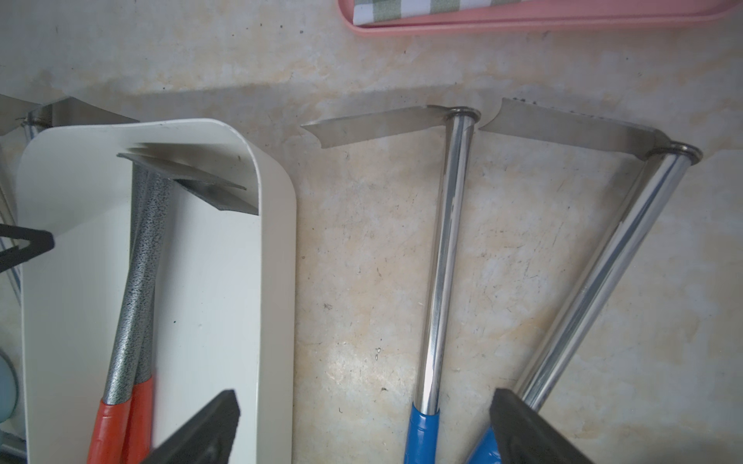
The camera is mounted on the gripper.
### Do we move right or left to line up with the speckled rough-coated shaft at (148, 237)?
left

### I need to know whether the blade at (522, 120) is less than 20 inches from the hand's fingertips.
Yes

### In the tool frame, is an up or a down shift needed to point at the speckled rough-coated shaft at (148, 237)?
down

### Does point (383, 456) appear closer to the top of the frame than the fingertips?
No

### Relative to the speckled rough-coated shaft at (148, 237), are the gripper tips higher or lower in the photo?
Lower

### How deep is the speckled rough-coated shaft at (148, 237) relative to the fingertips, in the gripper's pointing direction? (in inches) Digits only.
6.6

